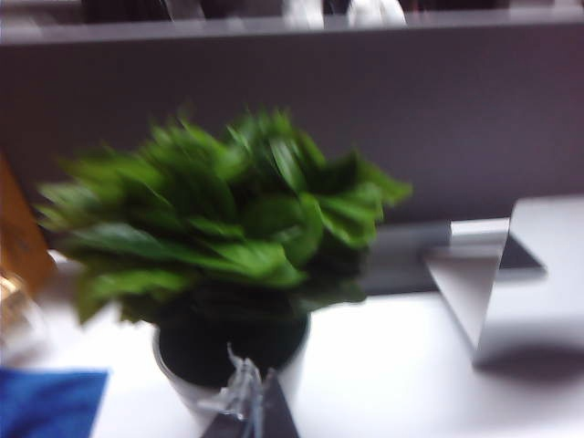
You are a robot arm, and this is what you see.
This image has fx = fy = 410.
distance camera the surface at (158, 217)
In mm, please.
Roughly 273mm.
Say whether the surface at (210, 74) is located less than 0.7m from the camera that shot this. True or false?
true
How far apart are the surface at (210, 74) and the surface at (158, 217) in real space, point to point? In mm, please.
I'd say 322mm.
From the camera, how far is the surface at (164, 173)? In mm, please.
Around 289mm.
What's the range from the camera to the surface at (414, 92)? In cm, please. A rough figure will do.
56cm, roughly.
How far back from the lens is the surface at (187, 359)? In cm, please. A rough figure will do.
Roughly 41cm from the viewpoint.
